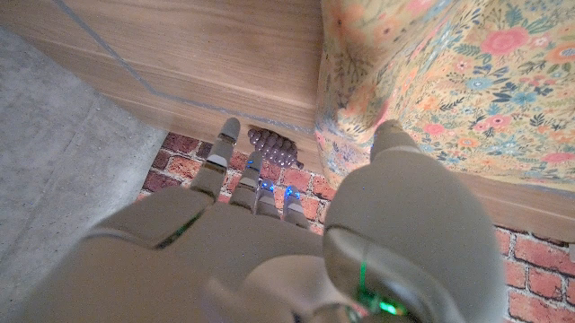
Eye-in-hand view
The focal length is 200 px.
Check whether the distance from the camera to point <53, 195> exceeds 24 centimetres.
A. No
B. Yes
B. Yes

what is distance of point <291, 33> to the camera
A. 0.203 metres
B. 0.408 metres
A. 0.203 metres

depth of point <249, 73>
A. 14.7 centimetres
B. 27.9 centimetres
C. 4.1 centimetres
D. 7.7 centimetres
B. 27.9 centimetres

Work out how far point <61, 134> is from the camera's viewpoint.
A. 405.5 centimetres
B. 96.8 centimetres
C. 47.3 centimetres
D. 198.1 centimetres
C. 47.3 centimetres

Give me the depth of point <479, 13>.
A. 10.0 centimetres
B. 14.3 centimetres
B. 14.3 centimetres

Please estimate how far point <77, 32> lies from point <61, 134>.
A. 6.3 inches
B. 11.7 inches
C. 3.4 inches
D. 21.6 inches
B. 11.7 inches

